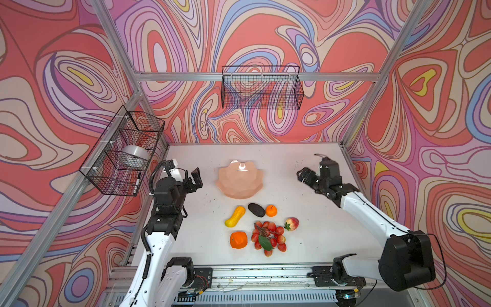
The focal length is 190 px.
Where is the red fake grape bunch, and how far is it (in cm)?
(267, 235), 82.2 cm
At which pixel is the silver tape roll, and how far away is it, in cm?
(137, 150), 76.2 cm
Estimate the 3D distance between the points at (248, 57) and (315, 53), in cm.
31.6
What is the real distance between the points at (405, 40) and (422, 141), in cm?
44.2
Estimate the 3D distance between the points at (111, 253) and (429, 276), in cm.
103.1
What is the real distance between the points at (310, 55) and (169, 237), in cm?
94.7
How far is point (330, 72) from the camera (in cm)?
94.0
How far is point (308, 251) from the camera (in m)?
0.835
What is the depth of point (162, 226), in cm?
51.9
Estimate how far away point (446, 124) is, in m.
0.630
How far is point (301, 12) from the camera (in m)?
0.763
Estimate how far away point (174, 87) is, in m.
0.985
